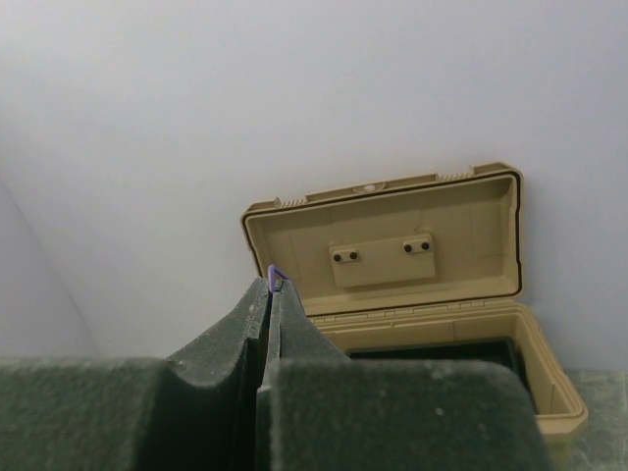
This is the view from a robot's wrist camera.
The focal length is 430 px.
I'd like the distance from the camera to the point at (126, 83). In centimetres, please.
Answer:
The depth is 70.7 cm.
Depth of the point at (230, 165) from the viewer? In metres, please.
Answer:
That's 0.743 m.
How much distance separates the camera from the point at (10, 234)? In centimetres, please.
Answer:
About 87.1 cm.
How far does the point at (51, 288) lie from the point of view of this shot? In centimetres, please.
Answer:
The depth is 96.1 cm.
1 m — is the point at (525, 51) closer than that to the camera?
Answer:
yes
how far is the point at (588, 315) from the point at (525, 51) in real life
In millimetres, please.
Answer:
Somewhere around 456 mm.
